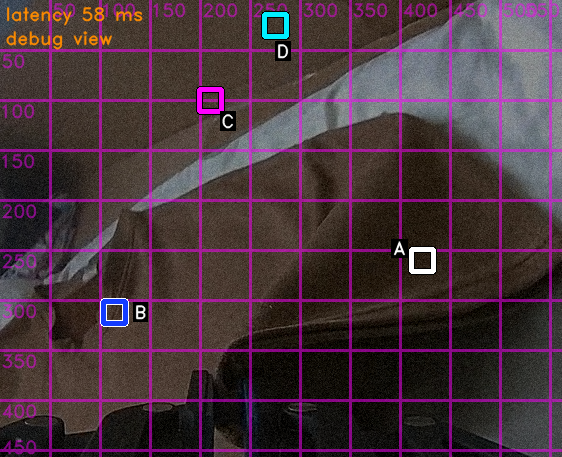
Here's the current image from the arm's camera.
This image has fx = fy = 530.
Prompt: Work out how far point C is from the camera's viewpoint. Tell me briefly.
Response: Maybe 53.0 centimeters.

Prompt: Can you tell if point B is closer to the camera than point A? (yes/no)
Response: No.

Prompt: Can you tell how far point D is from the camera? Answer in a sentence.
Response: That's 40.5 centimeters.

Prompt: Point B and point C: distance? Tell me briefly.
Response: Around 22.9 centimeters, point to point.

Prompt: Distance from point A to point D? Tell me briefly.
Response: Around 26.2 centimeters, point to point.

